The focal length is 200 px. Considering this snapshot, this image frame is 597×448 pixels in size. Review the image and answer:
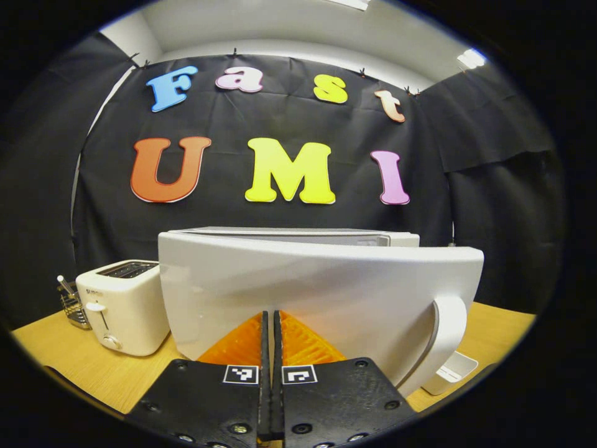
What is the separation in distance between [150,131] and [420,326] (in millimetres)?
930

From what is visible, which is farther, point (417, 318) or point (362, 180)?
point (362, 180)

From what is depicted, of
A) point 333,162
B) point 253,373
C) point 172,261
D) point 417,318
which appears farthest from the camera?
point 333,162

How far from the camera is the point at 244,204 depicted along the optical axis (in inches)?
25.49

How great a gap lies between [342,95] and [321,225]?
2.503 feet

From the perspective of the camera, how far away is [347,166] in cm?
76.2

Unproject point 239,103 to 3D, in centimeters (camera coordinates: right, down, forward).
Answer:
(-22.8, -57.7, 66.6)

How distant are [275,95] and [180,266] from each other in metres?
0.879

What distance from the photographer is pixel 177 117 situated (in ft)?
1.901

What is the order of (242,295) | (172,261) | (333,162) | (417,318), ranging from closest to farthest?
(417,318) < (242,295) < (172,261) < (333,162)

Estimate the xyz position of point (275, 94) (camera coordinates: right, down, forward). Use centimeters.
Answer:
(-8.3, -65.9, 70.9)

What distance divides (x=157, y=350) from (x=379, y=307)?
0.348 meters

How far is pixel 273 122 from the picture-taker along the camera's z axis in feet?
2.301

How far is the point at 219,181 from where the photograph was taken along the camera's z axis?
62.4 centimetres

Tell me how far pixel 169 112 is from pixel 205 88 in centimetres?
21.3

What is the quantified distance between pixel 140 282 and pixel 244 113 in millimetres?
764

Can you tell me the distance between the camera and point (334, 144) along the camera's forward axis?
75.9 cm

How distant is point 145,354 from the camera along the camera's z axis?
17.2cm

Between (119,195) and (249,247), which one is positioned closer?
(249,247)

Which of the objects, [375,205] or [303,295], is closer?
[303,295]

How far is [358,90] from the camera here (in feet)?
2.703

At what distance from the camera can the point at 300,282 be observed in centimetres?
14.2

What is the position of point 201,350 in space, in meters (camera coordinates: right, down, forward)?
(-0.118, 0.185, 0.184)
